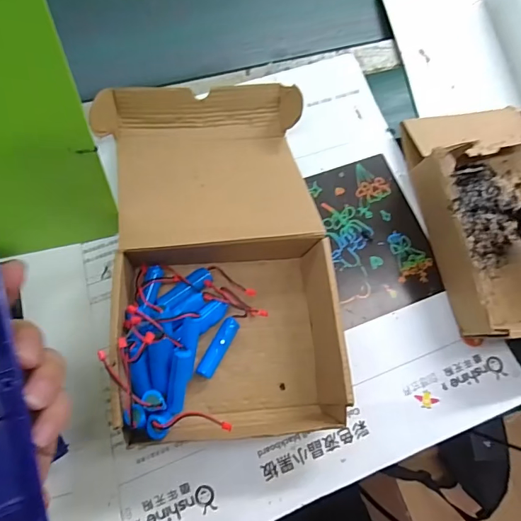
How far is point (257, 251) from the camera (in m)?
0.321
